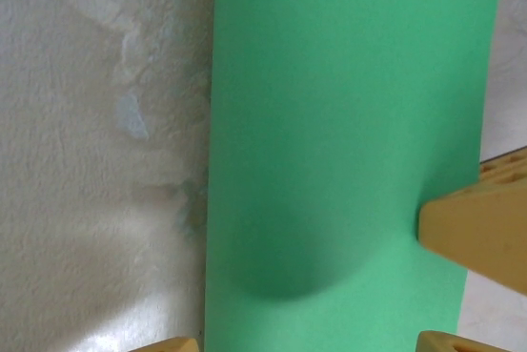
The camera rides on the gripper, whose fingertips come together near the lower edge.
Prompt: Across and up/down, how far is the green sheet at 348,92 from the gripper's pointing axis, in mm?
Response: 11 mm to the right, 58 mm up

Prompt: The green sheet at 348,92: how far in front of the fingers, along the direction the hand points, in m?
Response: 0.033 m

